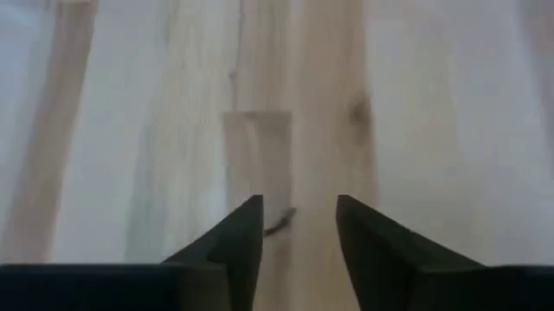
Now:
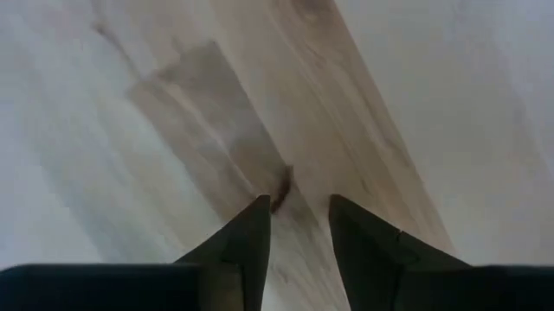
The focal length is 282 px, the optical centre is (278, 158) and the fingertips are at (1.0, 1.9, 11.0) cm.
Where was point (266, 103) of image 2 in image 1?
[301, 163]
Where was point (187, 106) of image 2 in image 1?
[251, 140]
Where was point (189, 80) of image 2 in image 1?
[261, 127]
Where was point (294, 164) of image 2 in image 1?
[298, 211]
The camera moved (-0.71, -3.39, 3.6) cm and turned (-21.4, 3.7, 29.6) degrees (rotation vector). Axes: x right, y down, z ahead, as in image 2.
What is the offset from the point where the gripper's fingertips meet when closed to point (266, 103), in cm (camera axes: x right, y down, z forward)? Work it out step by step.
Same point in image 1: (301, 163)
Lens distortion: small
With the camera's turn undone = (301, 163) rotated by (21.4, -3.7, -29.6) degrees = (256, 50)
Disparity in y = 50 - 103 = -53 px
Pixels from centre = 50 - 158 = -108 px
Depth = (focal length · move down - pixels from centre · move ahead) / disparity = (282 · (-3.39) - (-108) · 3.6) / (-53) = (-955.98 - (-388.8)) / (-53) = -567.18 / (-53) = 10.7 cm
Right of the camera = (x - centre x) · depth / focal length = (266 - 278) · 10.7 / 282 = -0.5 cm
Down from the camera = (y - centre y) · depth / focal length = (103 - 158) · 10.7 / 282 = -2.1 cm
Offset = (right, down, depth) - fingertips = (-0.5, -2.1, 10.7) - (1.0, 1.9, 11.0) = (-1.5, -4.0, -0.3) cm
Between the fingers? no
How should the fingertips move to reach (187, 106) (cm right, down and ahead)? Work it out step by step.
Same point in image 1: (251, 140)
Lens distortion: small
With the camera's turn undone = (251, 140) rotated by (21.4, -3.7, -29.6) degrees = (195, 54)
Disparity in y = 54 - 106 = -52 px
Pixels from centre = 54 - 158 = -104 px
Depth = (focal length · move down - pixels from centre · move ahead) / disparity = (282 · (-3.39) - (-104) · 3.6) / (-52) = (-955.98 - (-374.4)) / (-52) = -581.58 / (-52) = 11.2 cm
Right of the camera = (x - centre x) · depth / focal length = (187 - 278) · 11.2 / 282 = -3.6 cm
Down from the camera = (y - centre y) · depth / focal length = (106 - 158) · 11.2 / 282 = -2.1 cm
Offset = (right, down, depth) - fingertips = (-3.6, -2.1, 11.2) - (1.0, 1.9, 11.0) = (-4.6, -4.0, 0.2) cm
Between the fingers? no
